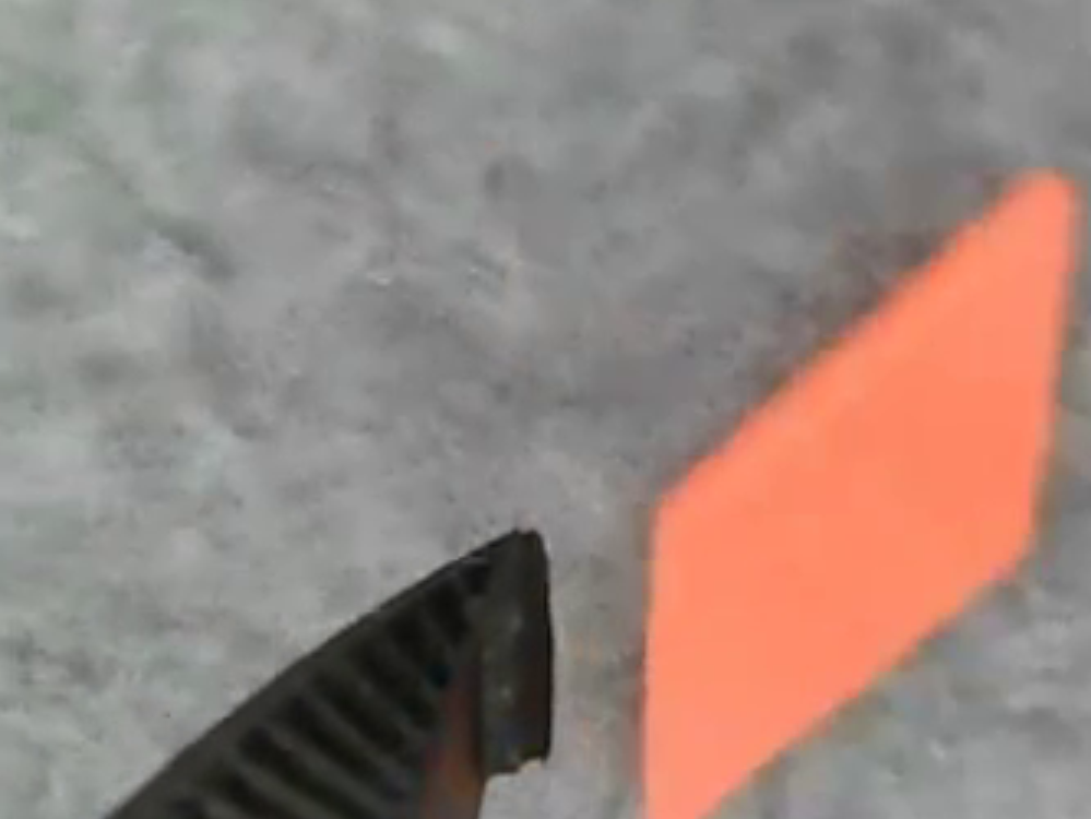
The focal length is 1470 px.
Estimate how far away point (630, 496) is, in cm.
14.5
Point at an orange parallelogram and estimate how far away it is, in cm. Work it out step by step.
Pixel: (873, 496)
Endpoints: (765, 403), (951, 614)
Size in pixels = √((951 − 765)² + (614 − 403)²) = 281 px
Actual size ≈ 2.7 cm
Depth = focal length × actual size ÷ size in pixels = 1470 × 2.7 ÷ 281 = 14.1 cm
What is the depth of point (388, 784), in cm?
9.8
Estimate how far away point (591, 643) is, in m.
0.150
